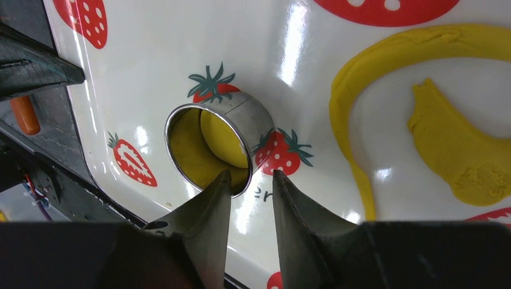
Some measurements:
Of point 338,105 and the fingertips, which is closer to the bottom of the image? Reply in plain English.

The fingertips are closer to the bottom edge than point 338,105.

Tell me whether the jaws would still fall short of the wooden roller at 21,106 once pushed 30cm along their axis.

no

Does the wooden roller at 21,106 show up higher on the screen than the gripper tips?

Yes.

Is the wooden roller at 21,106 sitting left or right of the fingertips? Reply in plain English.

Relative to my fingers, the wooden roller at 21,106 is on my left.

